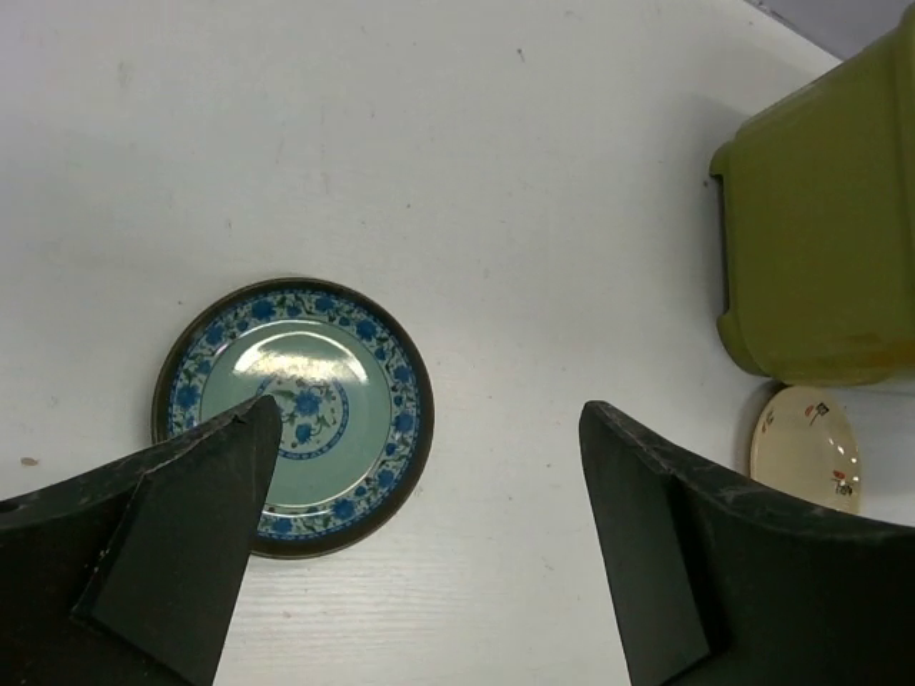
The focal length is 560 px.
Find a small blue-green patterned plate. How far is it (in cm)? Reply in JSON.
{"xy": [306, 342], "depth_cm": 32.2}
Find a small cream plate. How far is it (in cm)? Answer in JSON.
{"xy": [805, 456], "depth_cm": 50.6}
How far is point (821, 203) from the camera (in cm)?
39.8
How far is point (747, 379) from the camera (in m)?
0.49
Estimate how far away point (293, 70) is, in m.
0.34
